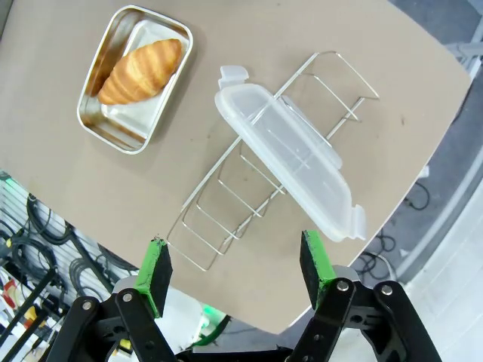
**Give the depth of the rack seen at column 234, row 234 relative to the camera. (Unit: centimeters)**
43.0 centimeters

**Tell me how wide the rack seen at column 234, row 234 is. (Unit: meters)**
0.104 meters

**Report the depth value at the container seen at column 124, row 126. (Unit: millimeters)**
409 millimeters

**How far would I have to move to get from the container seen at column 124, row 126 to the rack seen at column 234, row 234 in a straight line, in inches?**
9.8 inches

